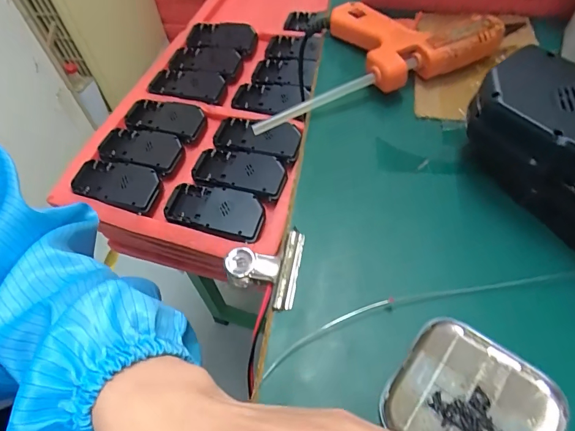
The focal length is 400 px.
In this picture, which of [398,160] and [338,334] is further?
[398,160]

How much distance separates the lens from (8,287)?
0.24 m

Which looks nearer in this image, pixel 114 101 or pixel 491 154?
pixel 491 154

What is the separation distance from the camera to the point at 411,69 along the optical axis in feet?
1.05

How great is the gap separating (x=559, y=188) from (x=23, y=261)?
1.060ft

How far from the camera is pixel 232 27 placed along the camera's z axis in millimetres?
679

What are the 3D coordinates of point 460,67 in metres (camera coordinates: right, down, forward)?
(0.134, -0.115, 0.310)

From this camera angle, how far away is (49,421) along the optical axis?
0.18 metres

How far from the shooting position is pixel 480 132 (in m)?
0.25

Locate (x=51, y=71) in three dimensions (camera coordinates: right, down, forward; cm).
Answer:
(-57.4, -34.9, 97.0)

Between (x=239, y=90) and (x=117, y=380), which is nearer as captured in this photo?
(x=117, y=380)

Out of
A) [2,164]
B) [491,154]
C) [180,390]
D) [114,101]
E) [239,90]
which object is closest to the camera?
[180,390]

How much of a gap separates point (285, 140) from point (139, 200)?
188 millimetres

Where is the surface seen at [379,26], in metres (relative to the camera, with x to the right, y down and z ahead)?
(0.084, -0.173, 0.365)

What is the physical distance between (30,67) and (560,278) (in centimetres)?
108.3

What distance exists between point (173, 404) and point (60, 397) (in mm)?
55

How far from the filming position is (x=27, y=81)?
936 mm

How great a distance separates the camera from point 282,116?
297mm

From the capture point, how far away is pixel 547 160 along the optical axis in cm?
21.5

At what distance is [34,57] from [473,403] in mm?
1098

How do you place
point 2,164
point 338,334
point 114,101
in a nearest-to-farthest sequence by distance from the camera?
point 338,334 < point 2,164 < point 114,101

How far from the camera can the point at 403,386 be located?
195mm
